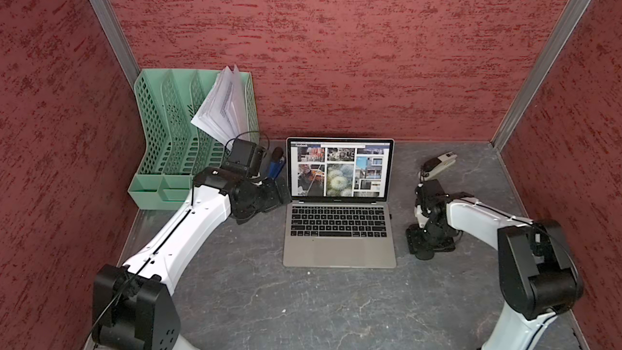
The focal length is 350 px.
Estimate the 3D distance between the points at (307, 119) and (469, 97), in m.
0.536
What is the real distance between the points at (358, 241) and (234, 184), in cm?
49.8
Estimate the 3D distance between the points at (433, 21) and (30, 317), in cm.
114.0
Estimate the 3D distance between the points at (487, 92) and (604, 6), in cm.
34.4
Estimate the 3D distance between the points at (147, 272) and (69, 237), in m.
0.481
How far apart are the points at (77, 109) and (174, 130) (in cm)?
30.6
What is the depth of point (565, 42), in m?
0.944
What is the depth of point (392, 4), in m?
0.891
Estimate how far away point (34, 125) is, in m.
0.693
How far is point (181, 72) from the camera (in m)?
1.049
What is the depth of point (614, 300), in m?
0.791
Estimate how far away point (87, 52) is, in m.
0.856
